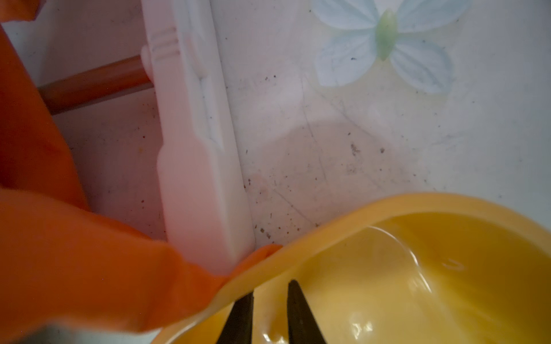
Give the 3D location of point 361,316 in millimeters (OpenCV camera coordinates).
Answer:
(53, 74, 112)

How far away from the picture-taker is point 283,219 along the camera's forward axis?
0.423 ft

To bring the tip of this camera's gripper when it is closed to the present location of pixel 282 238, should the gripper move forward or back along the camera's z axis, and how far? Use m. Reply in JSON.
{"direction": "forward", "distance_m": 0.033}

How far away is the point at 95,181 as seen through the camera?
14.8 cm

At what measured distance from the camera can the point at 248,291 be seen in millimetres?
76

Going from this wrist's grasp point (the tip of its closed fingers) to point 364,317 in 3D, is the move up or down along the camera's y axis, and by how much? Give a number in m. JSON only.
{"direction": "down", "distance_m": 0.024}

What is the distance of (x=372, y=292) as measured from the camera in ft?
0.36

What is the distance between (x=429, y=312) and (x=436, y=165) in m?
0.08

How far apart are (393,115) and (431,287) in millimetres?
95

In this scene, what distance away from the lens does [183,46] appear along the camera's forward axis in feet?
0.33

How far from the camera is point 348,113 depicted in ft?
0.41

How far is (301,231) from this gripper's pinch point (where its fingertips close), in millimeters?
42

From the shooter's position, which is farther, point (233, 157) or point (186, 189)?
point (233, 157)

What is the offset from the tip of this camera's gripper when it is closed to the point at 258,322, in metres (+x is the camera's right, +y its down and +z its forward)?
(-0.005, -0.004, -0.028)

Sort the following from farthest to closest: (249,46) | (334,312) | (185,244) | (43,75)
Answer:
(43,75) → (249,46) → (334,312) → (185,244)

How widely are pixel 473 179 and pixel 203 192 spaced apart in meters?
0.16

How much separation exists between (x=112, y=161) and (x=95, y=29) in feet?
0.33

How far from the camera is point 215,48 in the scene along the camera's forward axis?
0.14 m

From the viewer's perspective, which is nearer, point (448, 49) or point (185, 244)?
point (185, 244)

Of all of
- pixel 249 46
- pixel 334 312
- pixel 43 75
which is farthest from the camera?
pixel 43 75

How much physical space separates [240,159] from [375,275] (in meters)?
0.11

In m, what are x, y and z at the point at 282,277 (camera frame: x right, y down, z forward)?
(0.007, 0.054, 0.115)

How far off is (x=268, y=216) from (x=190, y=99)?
3.14 inches

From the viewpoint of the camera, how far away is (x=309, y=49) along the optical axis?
0.13 m

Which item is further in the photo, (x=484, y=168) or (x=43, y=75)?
(x=43, y=75)

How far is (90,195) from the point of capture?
5.83 inches

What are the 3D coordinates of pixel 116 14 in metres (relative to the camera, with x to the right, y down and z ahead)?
(-0.120, -0.121, 0.151)
